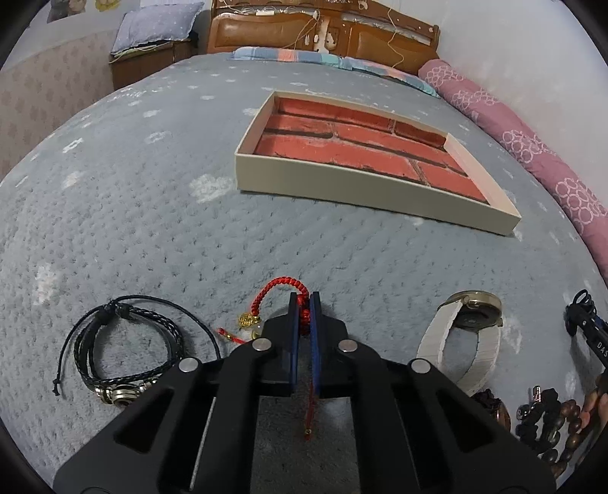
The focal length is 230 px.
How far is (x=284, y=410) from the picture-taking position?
93mm

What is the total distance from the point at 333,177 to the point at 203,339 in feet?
0.49

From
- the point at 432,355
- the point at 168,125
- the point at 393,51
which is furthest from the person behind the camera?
the point at 393,51

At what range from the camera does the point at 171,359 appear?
0.10 m

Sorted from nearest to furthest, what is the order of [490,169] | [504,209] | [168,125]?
[504,209], [168,125], [490,169]

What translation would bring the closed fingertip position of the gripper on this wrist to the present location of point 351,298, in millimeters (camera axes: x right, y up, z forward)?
(29, 0, 11)

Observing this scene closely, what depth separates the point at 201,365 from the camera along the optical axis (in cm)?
6.1

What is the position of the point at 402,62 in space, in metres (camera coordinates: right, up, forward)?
(0.731, 1.327, 1.247)

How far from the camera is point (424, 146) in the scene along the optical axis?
343 mm

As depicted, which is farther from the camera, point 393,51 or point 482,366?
point 393,51

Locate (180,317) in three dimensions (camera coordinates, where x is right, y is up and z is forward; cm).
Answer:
(-7.0, -4.3, 11.5)

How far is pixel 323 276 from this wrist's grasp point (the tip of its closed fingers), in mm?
26

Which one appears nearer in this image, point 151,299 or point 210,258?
point 151,299

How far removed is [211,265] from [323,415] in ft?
0.36

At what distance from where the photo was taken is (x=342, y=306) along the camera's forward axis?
13.6 cm

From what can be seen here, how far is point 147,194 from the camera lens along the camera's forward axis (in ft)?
0.57

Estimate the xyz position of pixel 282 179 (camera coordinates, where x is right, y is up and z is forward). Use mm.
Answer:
(-17, 50, 186)

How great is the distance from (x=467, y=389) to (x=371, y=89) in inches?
35.09

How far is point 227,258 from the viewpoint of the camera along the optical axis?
0.15 m

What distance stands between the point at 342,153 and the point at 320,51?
1.60 meters

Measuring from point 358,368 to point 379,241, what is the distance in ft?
0.42

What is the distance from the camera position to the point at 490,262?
18.3 centimetres

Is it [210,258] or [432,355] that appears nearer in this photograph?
[432,355]

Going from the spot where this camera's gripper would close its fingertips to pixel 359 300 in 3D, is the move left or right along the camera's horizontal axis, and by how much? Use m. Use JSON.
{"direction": "right", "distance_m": 0.035}

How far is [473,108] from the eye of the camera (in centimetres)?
83.2

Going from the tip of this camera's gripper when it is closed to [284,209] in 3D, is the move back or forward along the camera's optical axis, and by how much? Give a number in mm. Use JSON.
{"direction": "forward", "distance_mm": 56}

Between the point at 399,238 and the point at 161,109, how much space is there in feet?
1.49
